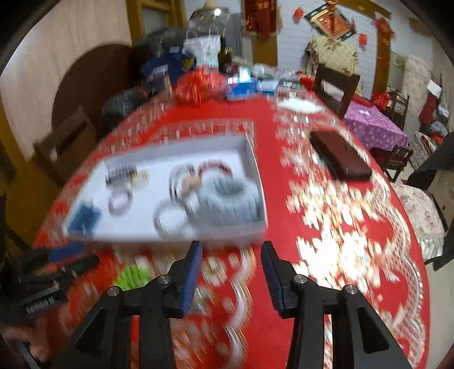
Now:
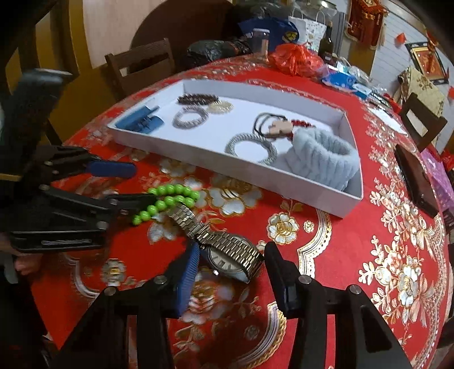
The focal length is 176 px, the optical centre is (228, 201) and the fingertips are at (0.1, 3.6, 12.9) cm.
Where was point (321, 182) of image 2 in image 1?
[231, 224]
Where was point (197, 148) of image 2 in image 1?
[133, 237]
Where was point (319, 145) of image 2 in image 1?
[216, 199]
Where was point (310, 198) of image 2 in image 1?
[226, 241]
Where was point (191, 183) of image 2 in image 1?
[139, 260]
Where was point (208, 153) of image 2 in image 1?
[142, 238]
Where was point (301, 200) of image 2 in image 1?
[221, 243]
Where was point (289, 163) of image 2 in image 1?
[203, 218]
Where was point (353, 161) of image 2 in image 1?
[248, 197]
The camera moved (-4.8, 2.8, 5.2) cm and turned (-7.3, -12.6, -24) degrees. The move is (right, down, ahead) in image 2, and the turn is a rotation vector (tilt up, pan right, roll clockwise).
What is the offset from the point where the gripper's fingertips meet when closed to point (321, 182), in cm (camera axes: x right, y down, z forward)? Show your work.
Same point in image 1: (231, 224)
Lens distortion: too large to triangulate
Depth ≈ 15.1 cm
Right of the camera ≈ 9.0 cm
Down from the camera ≈ -1.9 cm
Offset = (right, down, depth) − fingertips = (9.0, -1.9, 15.1) − (0.1, 3.6, 12.9) = (8.9, -5.5, 2.2) cm
Would closing now pinch that exact spot? no
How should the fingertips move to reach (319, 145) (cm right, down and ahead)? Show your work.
Same point in image 1: (216, 199)
Lens distortion: too large to triangulate
Depth ≈ 14.0 cm
Right of the camera ≈ 8.4 cm
Down from the camera ≈ -5.1 cm
Offset = (right, down, depth) − fingertips = (8.4, -5.1, 14.0) − (0.1, 3.6, 12.9) = (8.3, -8.7, 1.1) cm
Would closing now pinch that exact spot? no
